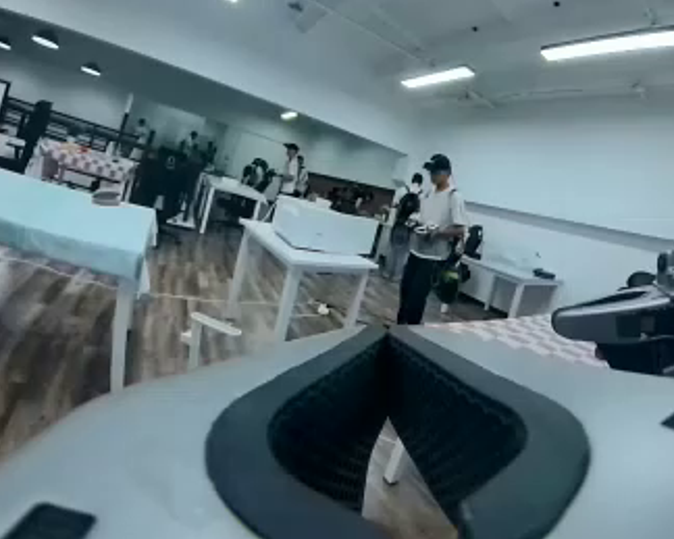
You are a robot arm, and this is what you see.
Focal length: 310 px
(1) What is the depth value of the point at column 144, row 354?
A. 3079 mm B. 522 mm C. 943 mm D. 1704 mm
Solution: D
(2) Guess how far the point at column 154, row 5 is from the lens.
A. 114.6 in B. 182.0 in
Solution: A
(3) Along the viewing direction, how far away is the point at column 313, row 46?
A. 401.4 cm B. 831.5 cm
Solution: A
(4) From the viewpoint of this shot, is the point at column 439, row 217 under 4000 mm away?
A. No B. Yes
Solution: B
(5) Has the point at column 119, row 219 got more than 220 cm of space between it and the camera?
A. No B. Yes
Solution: A
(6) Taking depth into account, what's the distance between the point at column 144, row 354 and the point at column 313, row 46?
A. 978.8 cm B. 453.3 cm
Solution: B
